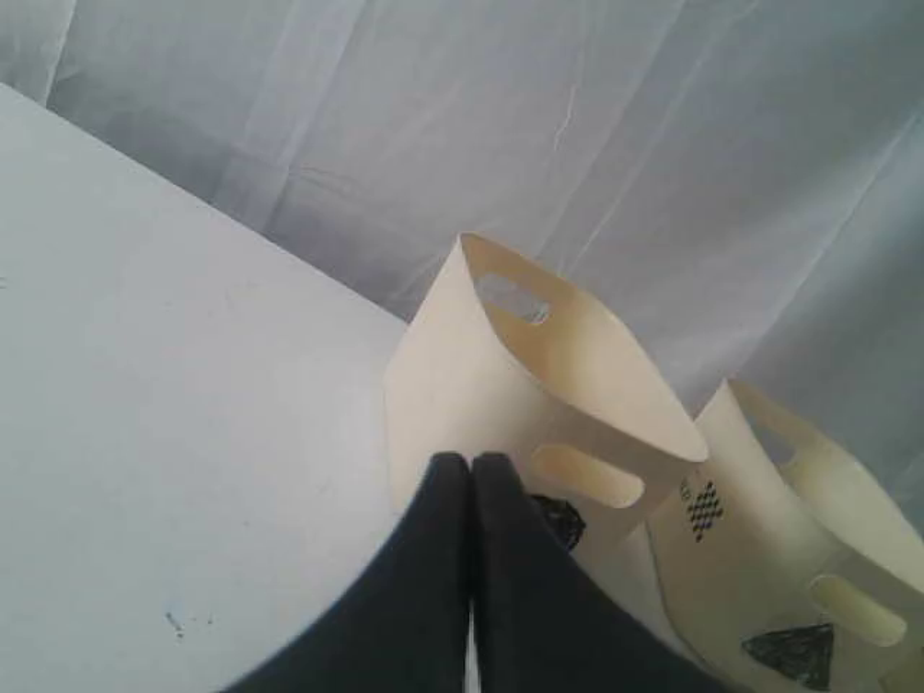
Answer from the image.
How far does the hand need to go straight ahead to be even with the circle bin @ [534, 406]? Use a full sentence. In the gripper's forward direction, the gap from the tips to the circle bin @ [534, 406] measures 25.2 centimeters.
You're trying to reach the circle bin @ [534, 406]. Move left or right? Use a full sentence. Compared with the jaws, the circle bin @ [534, 406] is off to the right.
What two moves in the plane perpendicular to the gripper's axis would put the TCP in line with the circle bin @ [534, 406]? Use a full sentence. In the gripper frame, pointing the fingers straight at the circle bin @ [534, 406] calls for a shift of 4.0 centimeters to the right and 11.5 centimeters down.
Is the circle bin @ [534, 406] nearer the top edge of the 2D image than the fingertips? Yes.
